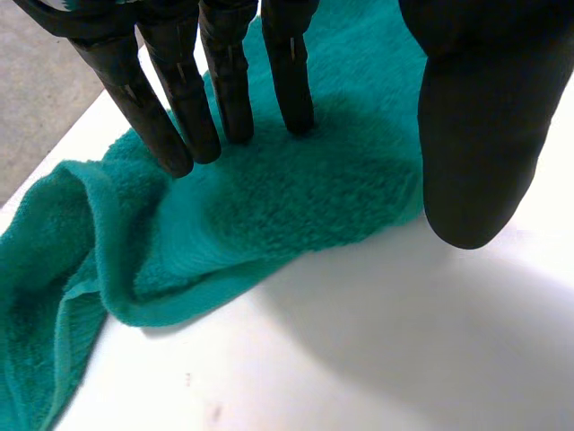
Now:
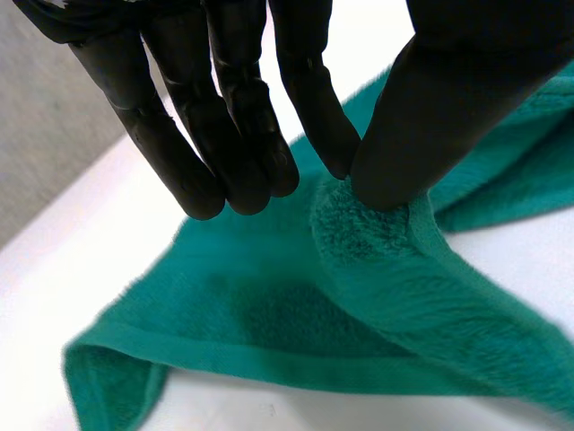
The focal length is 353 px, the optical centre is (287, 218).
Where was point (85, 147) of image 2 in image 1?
[32, 141]
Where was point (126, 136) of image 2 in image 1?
[75, 125]
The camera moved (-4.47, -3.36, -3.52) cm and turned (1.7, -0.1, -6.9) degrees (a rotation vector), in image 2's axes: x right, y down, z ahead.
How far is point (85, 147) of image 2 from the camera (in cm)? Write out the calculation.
In image 1: (32, 141)
Lens distortion: small
Corrected for the turn = (32, 141) rotated by (-1.7, 0.1, 6.9) degrees = (45, 122)
Shift in x = 45 − 85 = -40 px
Pixels from centre = 45 − 287 = -242 px
Depth = (focal length × move right − pixels from centre × move ahead) / shift = (353 × (-4.47) − (-242) × (-3.52)) / (-40) = (-1577.91 − 851.84) / (-40) = -2429.75 / (-40) = 60.7 cm
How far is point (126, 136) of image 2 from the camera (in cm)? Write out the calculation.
In image 1: (75, 125)
Lens distortion: small
Corrected for the turn = (75, 125) rotated by (-1.7, 0.1, 6.9) degrees = (90, 112)
Shift in x = 90 − 126 = -36 px
Pixels from centre = 90 − 287 = -197 px
Depth = (focal length × move right − pixels from centre × move ahead) / shift = (353 × (-4.47) − (-197) × (-3.52)) / (-36) = (-1577.91 − 693.44) / (-36) = -2271.35 / (-36) = 63.1 cm
